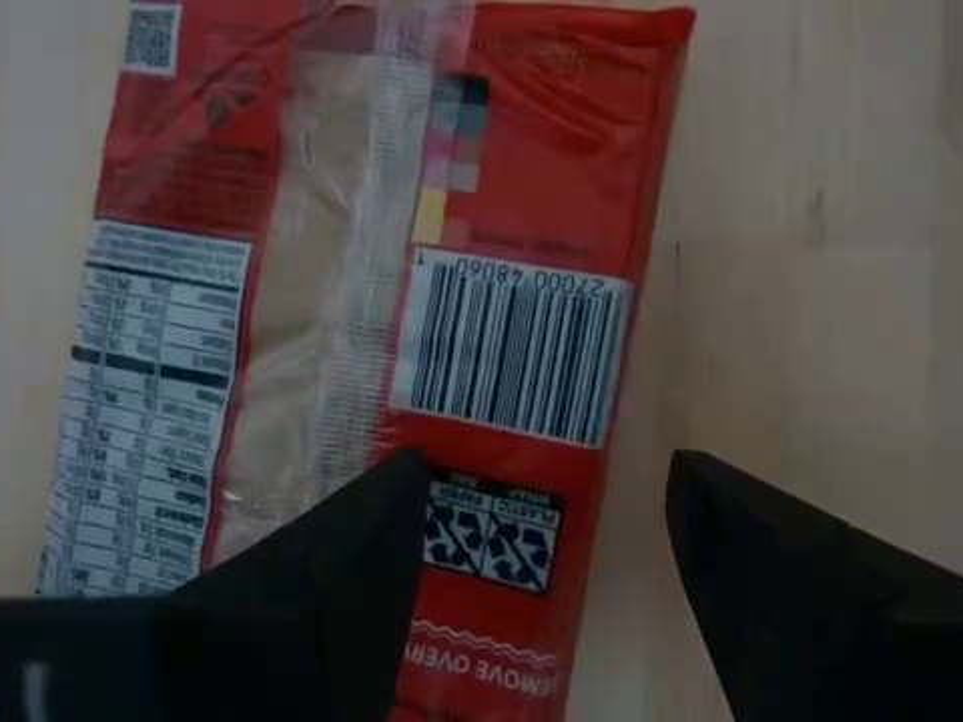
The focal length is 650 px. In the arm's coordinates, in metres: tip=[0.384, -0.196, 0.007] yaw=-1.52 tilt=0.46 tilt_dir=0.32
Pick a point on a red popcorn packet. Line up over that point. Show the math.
Red popcorn packet: pixel (512, 362)
Going straight down, the gripper lands at: (556, 481)
Offset right in the picture ≈ -0.007 m
Offset up in the picture ≈ 0.019 m
Picture right, in the arm's axes = (cos(yaw), sin(yaw)) = (cos(-1.52), sin(-1.52)) = (0.051, -0.999)
Picture up, in the arm's axes = (-sin(yaw), cos(yaw)) = (0.999, 0.051)
Move = offset right × picture right + offset up × picture up = -0.007 × (0.051, -0.999) + 0.019 × (0.999, 0.051) = (0.019, 0.008) m
Target = tip + move = (0.384, -0.196) + (0.019, 0.008) = (0.403, -0.188) m
Length of the move = √(0.019² + 0.008²) = 0.021 m
Lined up before moving (within 0.02 m)? 0.021 ≥ 0.02, so no
